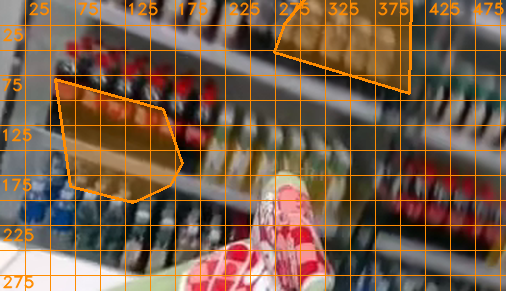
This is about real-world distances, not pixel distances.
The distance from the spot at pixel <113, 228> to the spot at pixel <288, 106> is 0.69 m.
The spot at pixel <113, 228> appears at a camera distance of 1.34 m.
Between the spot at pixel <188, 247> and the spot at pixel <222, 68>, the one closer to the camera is the spot at pixel <188, 247>.
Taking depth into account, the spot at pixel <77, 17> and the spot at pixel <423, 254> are 1.31 m apart.
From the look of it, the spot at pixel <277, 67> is 1.32 m from the camera.
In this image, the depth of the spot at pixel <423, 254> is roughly 1.38 m.
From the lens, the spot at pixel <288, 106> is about 1.60 m away.
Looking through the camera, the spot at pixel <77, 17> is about 1.54 m away.
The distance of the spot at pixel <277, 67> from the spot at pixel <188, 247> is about 0.57 m.
